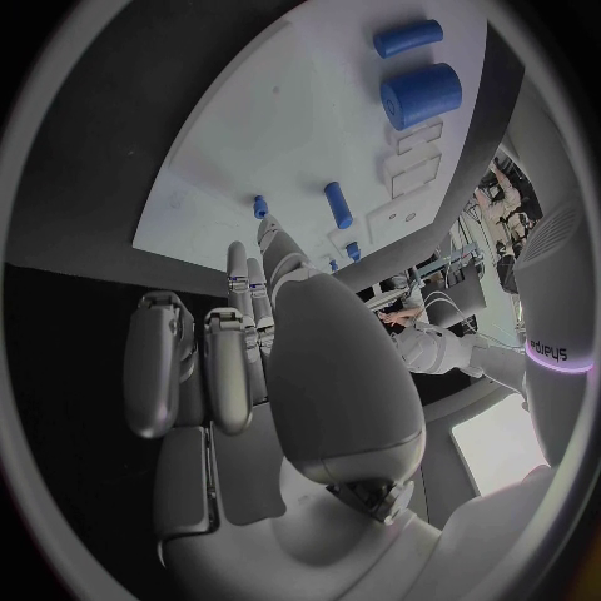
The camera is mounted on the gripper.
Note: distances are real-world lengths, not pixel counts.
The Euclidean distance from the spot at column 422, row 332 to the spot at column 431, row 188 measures 10.1 in.
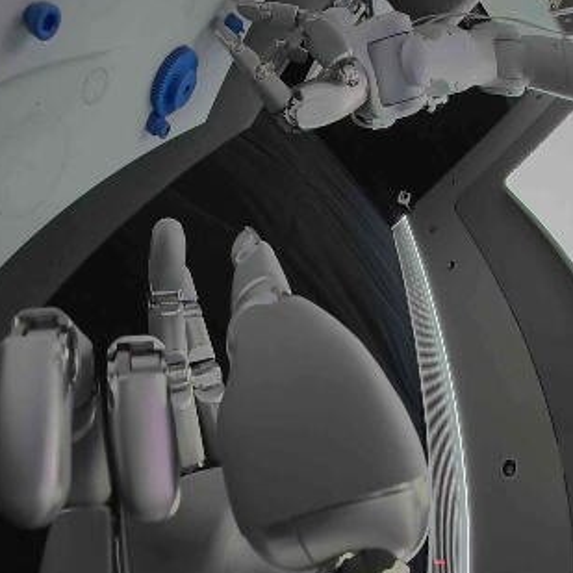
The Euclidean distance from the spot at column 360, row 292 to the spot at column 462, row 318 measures 35.1 in.
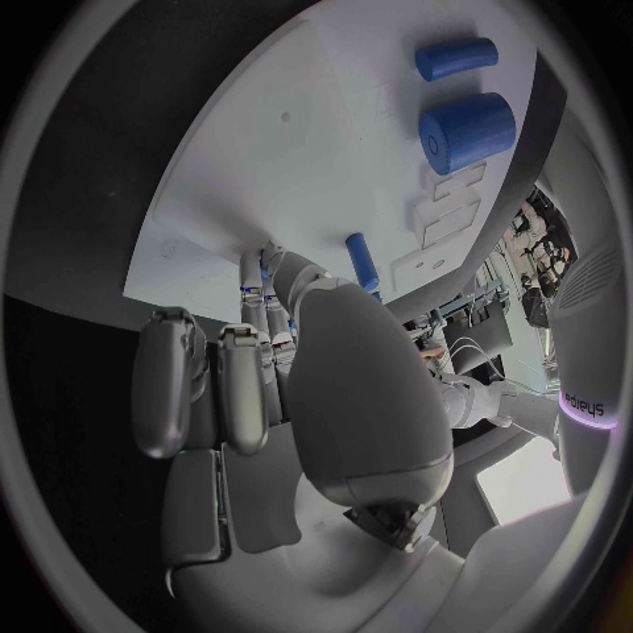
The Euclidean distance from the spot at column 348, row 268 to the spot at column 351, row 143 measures 5.0 in.
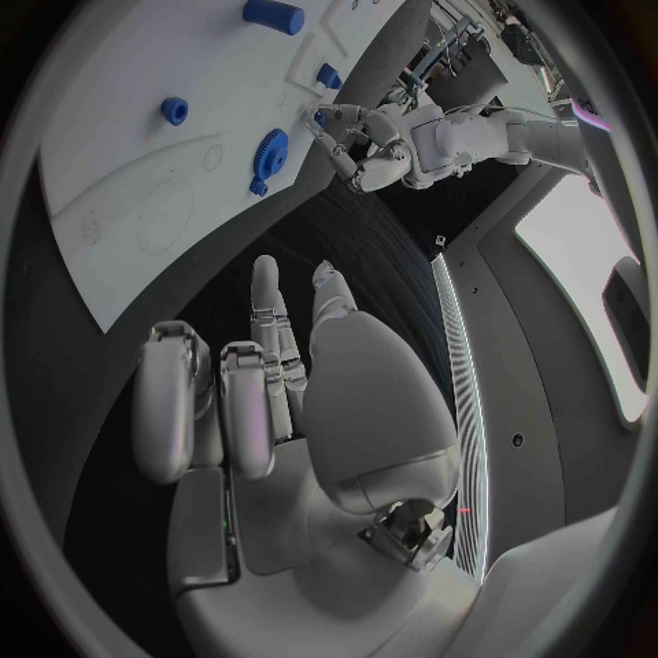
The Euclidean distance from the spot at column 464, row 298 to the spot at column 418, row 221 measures 40.8 in.
